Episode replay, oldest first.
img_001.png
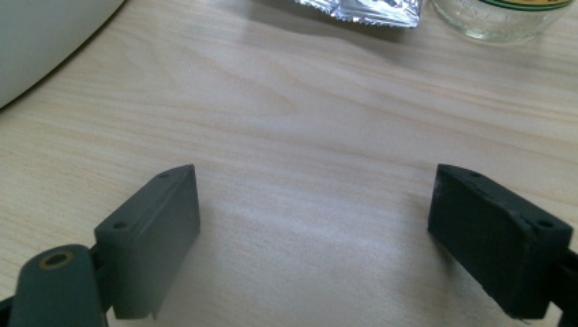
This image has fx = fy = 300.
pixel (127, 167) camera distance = 0.118 m.
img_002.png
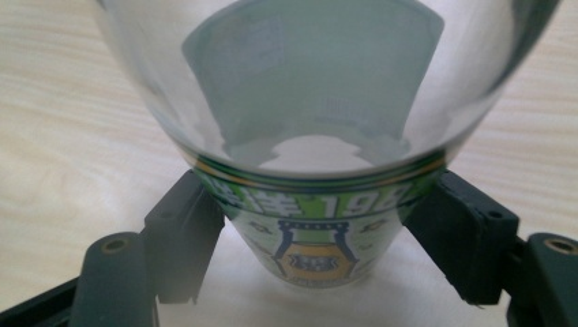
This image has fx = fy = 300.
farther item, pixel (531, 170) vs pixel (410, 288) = Pixel (531, 170).
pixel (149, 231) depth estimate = 0.068 m.
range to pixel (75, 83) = 0.216 m.
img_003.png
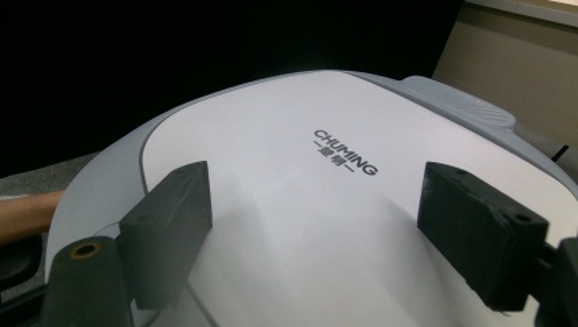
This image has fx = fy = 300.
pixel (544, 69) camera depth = 1.248 m.
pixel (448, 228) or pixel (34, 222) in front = Pixel (448, 228).
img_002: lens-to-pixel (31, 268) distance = 0.146 m.
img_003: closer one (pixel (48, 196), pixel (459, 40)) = Pixel (48, 196).
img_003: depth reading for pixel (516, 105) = 1.386 m.
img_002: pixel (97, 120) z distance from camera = 0.194 m.
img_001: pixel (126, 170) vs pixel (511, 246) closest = Pixel (511, 246).
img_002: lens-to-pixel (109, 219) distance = 0.156 m.
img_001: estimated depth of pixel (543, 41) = 0.148 m.
